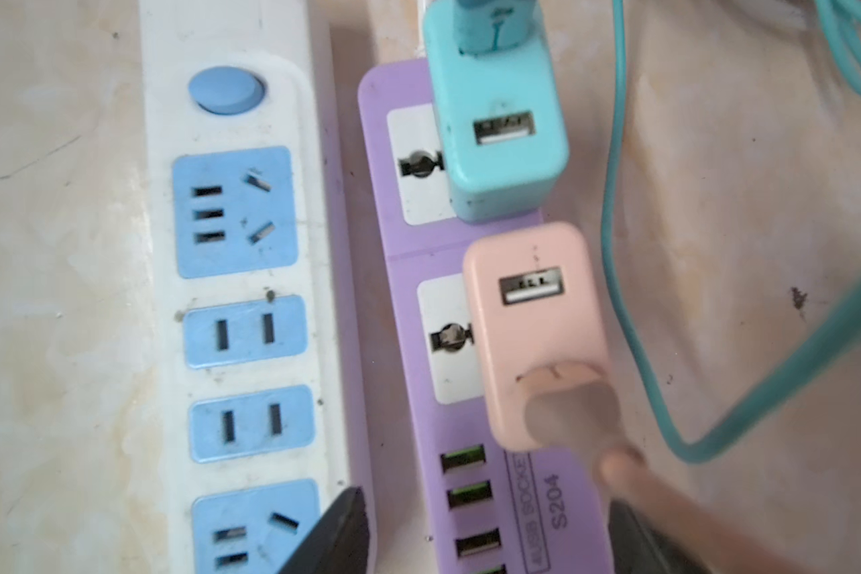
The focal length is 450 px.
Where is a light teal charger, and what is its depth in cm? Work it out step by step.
Position in the image: (500, 133)
Edge pixels: (427, 51), (545, 39)
Size in pixels = sqrt((545 - 427)**2 + (51 - 39)**2) = 119 px
Actual size ~ 2.5 cm
Depth = focal length * actual size / size in pixels = 450 * 2.5 / 119 = 9.5 cm
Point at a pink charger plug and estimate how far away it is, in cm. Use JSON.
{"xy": [528, 322], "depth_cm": 8.8}
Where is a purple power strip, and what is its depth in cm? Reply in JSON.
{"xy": [406, 249], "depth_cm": 13.3}
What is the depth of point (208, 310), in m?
0.129
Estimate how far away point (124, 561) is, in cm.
14.7
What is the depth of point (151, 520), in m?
0.148
